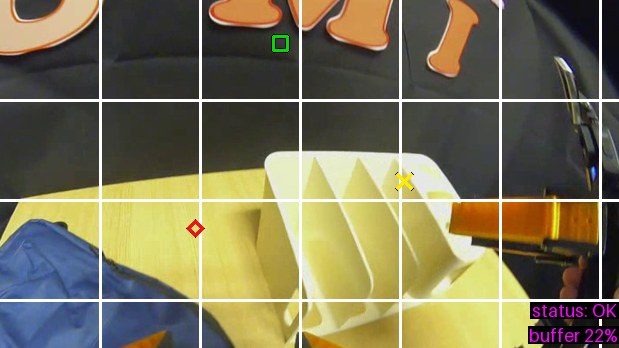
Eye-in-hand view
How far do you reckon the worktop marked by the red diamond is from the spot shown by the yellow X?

Measured in 3D, the distance from the worktop marked by the red diamond to the spot shown by the yellow X is 40.9 centimeters.

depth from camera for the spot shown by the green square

From the viewpoint of this photo, the spot shown by the green square is 50.2 centimeters away.

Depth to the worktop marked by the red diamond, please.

The distance between the lens and the worktop marked by the red diamond is 49.9 centimeters.

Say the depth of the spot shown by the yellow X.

The distance between the camera and the spot shown by the yellow X comes out to 49.1 centimeters.

